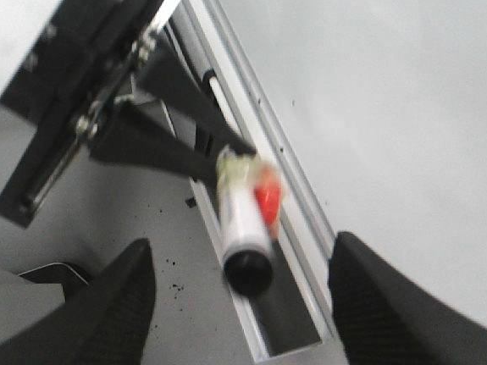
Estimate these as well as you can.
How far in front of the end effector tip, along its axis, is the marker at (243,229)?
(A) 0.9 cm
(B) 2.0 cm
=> (A) 0.9 cm
